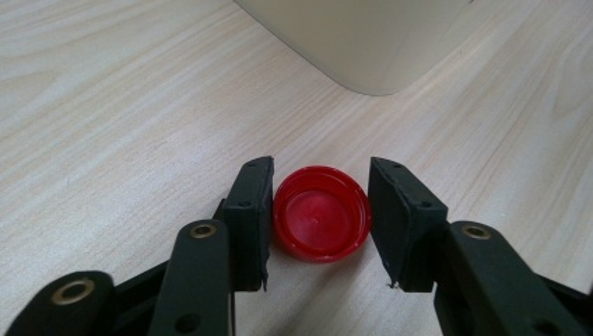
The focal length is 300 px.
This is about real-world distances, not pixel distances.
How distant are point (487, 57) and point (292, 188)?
15.0 cm

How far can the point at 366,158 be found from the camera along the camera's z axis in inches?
5.04

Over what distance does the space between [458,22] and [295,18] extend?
0.228 feet

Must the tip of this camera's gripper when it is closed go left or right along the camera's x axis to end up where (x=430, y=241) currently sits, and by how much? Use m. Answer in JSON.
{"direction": "right", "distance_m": 0.023}

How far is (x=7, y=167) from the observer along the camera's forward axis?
0.108 m

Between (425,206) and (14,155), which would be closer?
(425,206)

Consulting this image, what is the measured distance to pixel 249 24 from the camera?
0.158 m

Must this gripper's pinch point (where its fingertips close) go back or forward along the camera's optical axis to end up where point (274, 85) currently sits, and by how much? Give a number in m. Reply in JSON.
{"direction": "forward", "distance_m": 0.027}

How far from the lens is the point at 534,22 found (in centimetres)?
19.1

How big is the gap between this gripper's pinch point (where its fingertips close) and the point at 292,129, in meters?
0.031

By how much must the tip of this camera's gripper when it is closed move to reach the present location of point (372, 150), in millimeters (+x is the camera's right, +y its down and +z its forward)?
(23, -15, 17)

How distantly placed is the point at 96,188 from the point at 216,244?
7.0cm

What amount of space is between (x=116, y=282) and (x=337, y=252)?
7.0 centimetres

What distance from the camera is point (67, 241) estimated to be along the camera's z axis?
3.90 inches

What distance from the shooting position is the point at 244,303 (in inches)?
3.81

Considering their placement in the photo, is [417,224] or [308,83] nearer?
[417,224]

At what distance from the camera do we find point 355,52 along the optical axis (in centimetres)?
12.7

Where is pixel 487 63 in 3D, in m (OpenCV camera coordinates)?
(0.106, -0.058, 0.167)

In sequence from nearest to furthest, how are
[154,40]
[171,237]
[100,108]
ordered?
1. [171,237]
2. [100,108]
3. [154,40]

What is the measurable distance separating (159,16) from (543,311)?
0.181 m

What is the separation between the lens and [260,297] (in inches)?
3.87

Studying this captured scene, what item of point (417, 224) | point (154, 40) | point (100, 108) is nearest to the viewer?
point (417, 224)

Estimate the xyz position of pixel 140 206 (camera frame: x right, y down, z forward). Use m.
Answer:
(-0.055, 0.014, 0.107)

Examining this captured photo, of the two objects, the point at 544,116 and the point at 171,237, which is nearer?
the point at 171,237

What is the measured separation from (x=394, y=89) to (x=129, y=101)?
0.389ft

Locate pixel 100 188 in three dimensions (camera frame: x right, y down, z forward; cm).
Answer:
(-7.1, 0.7, 10.8)

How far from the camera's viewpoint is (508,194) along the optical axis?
129 mm
